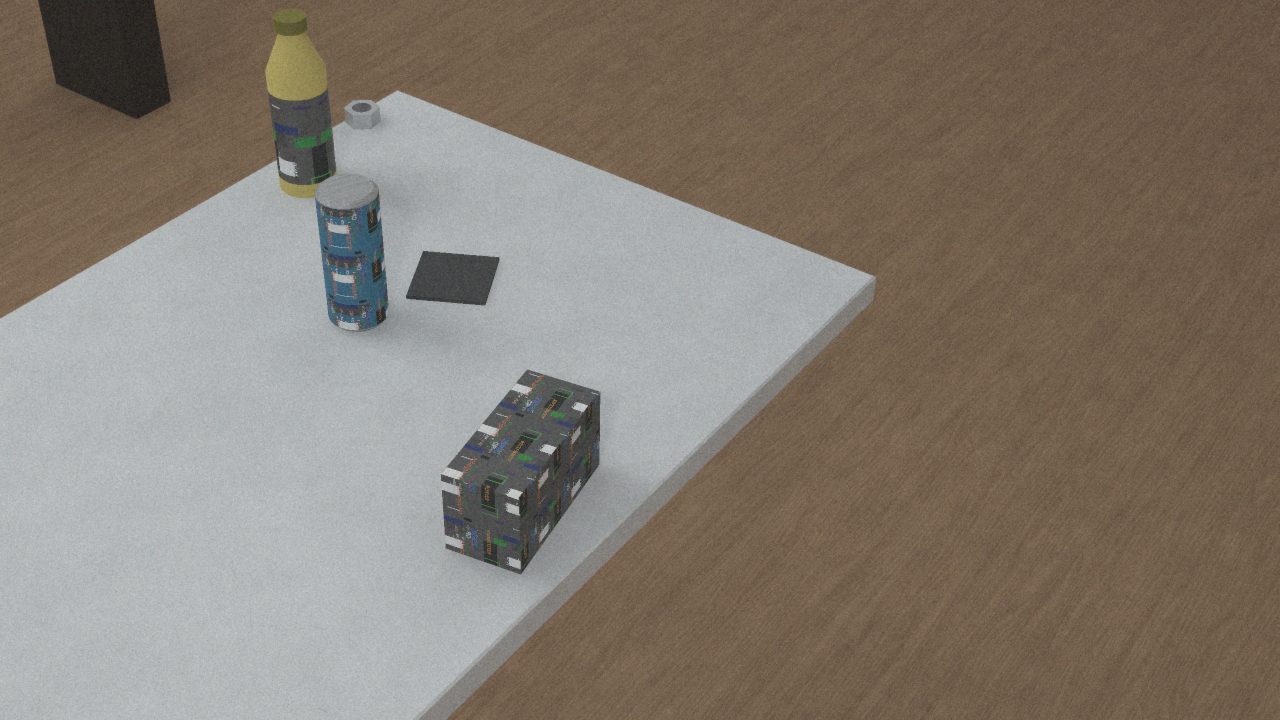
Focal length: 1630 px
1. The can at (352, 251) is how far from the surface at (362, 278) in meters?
approximately 0.03 meters
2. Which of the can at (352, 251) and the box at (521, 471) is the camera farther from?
the can
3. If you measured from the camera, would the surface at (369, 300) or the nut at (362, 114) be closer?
the surface at (369, 300)
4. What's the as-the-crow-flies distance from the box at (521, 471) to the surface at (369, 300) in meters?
approximately 0.31 meters
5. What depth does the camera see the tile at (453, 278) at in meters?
approximately 1.49 meters
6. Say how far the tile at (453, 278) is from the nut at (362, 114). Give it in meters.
approximately 0.30 meters
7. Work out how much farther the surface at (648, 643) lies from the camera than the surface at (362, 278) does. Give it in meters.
approximately 0.79 meters
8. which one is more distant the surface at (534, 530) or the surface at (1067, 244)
the surface at (1067, 244)
